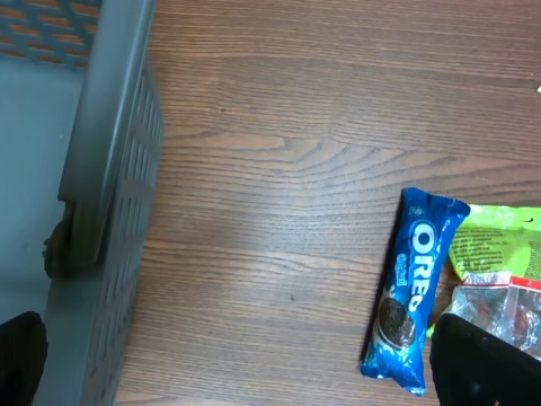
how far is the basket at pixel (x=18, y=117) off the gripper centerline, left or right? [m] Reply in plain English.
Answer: The side offset from the fingertips to the basket works out to 0.227 m to the left.
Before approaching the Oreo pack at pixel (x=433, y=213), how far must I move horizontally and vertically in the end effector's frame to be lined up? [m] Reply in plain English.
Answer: The sideways and vertical offset from the gripper's axis to the Oreo pack at pixel (x=433, y=213) is 0.200 m to the right and 0.097 m down.
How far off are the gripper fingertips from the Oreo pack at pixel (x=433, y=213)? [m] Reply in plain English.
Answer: Distance from the fingertips to the Oreo pack: 0.336 m.
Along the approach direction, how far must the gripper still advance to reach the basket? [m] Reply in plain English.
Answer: The approach depth from the fingertips to the basket is about 0.312 m.
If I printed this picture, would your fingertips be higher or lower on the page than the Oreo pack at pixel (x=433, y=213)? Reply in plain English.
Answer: The fingertips are lower in the picture.
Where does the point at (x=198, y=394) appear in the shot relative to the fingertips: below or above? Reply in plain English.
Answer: In the shot, the point at (x=198, y=394) is below the fingertips.
